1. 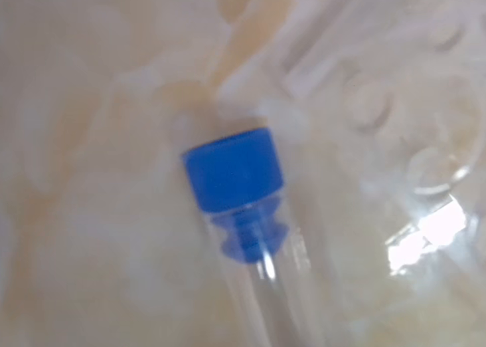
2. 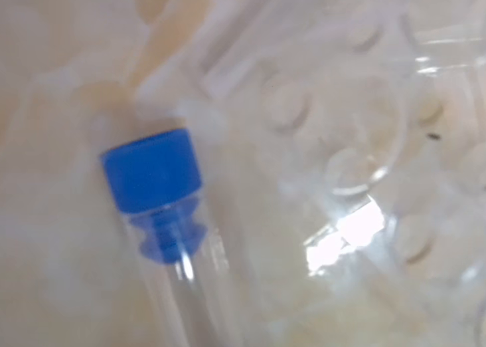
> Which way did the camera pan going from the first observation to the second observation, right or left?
Right
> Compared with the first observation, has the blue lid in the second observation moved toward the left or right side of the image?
Left
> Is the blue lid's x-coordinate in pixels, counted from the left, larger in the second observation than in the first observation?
No
